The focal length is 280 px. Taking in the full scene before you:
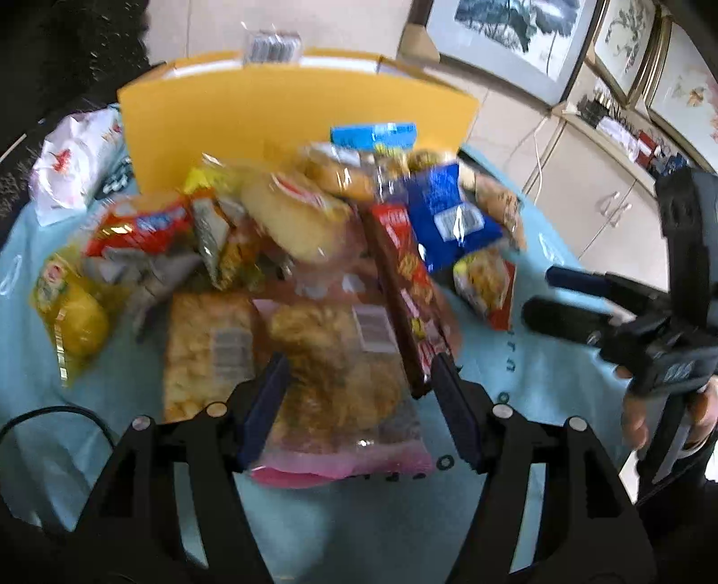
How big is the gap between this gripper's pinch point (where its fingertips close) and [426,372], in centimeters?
4.1

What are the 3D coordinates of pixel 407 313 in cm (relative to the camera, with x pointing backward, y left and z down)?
(-15.3, -2.8, 1.5)

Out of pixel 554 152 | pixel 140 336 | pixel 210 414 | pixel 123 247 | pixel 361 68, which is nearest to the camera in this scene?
pixel 210 414

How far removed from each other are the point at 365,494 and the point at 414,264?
0.13m

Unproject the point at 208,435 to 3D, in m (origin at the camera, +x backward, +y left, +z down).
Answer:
(-0.060, 0.042, 0.042)

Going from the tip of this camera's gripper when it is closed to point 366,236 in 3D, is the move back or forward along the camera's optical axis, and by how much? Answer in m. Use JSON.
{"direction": "forward", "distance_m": 0.037}

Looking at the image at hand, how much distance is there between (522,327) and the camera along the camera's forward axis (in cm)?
19.7

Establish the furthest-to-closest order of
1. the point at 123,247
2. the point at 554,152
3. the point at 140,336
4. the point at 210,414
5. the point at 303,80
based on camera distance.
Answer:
the point at 554,152 → the point at 303,80 → the point at 140,336 → the point at 123,247 → the point at 210,414

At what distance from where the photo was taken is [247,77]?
0.463 ft

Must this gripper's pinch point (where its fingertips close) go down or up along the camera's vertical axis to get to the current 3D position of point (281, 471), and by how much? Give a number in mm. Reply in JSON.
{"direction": "down", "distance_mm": 34}

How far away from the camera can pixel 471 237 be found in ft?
0.54

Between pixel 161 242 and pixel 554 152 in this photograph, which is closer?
pixel 161 242

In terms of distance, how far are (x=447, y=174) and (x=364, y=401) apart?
17.7 cm

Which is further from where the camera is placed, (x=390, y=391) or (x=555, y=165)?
(x=555, y=165)

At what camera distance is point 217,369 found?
0.11 metres

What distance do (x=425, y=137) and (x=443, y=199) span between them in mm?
112

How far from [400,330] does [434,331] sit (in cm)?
2.0

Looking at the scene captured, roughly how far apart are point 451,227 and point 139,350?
213 mm

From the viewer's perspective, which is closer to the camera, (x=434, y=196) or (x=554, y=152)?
(x=434, y=196)

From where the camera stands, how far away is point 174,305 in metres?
0.12

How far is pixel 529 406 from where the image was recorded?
5.97 inches

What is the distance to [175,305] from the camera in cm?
12.4

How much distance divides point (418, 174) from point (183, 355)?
195 millimetres

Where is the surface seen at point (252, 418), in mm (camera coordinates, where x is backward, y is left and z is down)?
(-73, 32, 40)

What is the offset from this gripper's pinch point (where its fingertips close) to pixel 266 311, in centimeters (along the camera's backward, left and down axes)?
(-0.6, 4.7, -2.2)

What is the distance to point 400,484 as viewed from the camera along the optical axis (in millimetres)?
114

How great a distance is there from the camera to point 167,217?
0.407 feet
